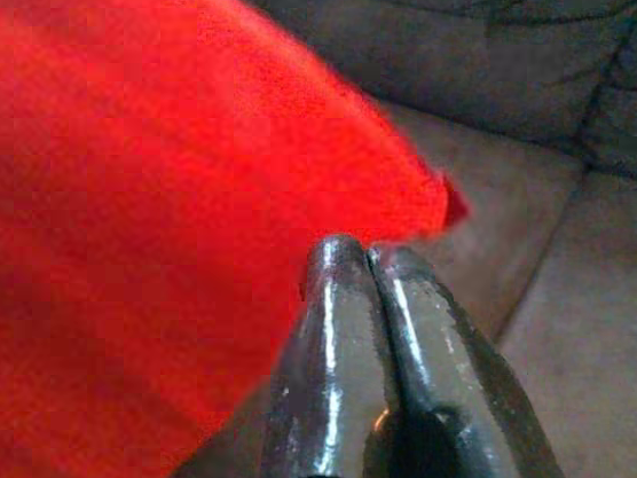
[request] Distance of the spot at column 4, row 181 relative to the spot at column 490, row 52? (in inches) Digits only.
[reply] 21.8
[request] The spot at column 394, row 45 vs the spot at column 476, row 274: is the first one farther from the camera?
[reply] yes
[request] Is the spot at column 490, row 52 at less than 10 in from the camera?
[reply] no
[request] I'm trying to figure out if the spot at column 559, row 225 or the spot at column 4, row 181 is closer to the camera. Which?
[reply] spot at column 4, row 181
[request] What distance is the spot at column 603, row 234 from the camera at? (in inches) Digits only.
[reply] 18.1
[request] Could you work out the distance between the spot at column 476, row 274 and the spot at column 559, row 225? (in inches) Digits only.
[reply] 5.0
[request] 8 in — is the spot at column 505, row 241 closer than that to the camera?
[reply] no
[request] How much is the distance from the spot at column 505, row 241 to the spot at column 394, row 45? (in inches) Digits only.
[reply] 12.2
